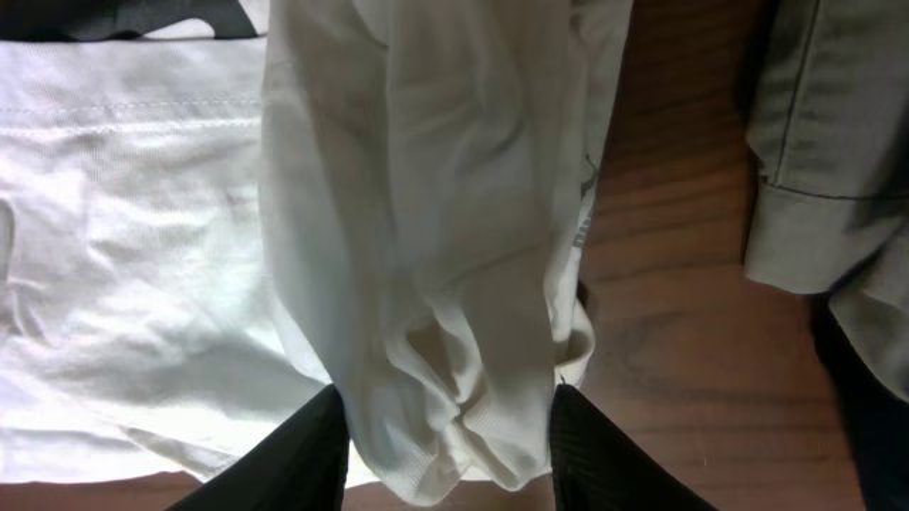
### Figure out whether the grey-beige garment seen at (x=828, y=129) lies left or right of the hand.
Right

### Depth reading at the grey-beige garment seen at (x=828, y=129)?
Approximately 0.105 meters

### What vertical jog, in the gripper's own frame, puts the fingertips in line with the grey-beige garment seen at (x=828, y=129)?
Up: 0.053 meters

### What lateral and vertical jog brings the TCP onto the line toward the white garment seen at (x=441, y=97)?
Left: 0.002 meters / up: 0.061 meters

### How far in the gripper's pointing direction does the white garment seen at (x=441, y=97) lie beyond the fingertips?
Approximately 0.025 meters

